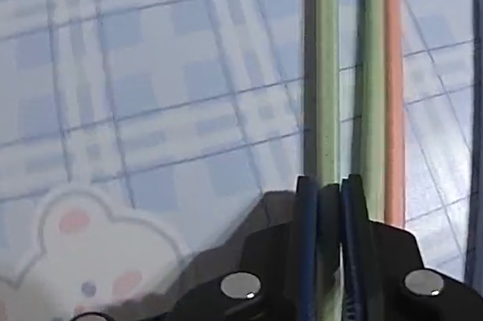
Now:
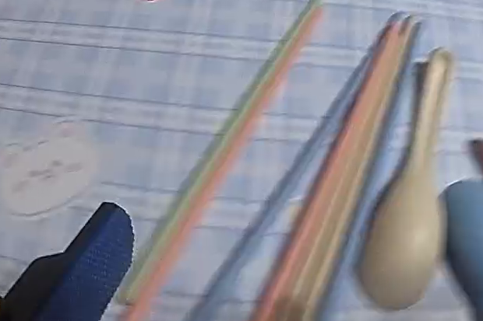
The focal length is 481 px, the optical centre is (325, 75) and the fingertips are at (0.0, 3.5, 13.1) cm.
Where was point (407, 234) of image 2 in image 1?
out of view
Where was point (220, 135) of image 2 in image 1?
[360, 117]
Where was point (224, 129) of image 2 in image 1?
[362, 103]
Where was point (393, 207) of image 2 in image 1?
out of view
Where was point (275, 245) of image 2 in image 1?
out of view
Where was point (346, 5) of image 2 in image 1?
out of view
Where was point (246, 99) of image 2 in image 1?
[367, 40]
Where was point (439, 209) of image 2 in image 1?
out of view
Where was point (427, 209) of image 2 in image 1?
out of view
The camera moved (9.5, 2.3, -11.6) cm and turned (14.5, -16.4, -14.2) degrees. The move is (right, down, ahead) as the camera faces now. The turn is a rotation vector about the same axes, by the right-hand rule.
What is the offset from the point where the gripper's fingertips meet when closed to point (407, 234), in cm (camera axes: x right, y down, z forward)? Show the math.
Match in image 1: out of view, so can't triangulate
Depth by eye ≈ 20.6 cm
Right of the camera ≈ 3.7 cm
Down from the camera ≈ 7.1 cm
Offset = (right, down, depth) - fingertips = (3.7, 7.1, 20.6) - (0.0, 3.5, 13.1) = (3.7, 3.6, 7.5) cm
Between the fingers? no
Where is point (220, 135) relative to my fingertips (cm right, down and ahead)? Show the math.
Match in image 1: (360, 117)
Lens distortion: small
Without the rotation = (360, 117) rotated by (-14.5, 16.4, 14.2) degrees = (482, 279)
Disparity in x = 482 - 220 = 262 px
Pixels from centre = 482 - 325 = 157 px
Depth = (focal length * move right - pixels from centre * move ahead) / disparity = (481 * 9.5 - 157 * (-11.6)) / 262 = (4569.5 - (-1821.2)) / 262 = 6390.7 / 262 = 24.4 cm
Right of the camera ≈ -5.5 cm
Down from the camera ≈ 3.1 cm
Offset = (right, down, depth) - fingertips = (-5.5, 3.1, 24.4) - (0.0, 3.5, 13.1) = (-5.5, -0.4, 11.3) cm
Between the fingers? no
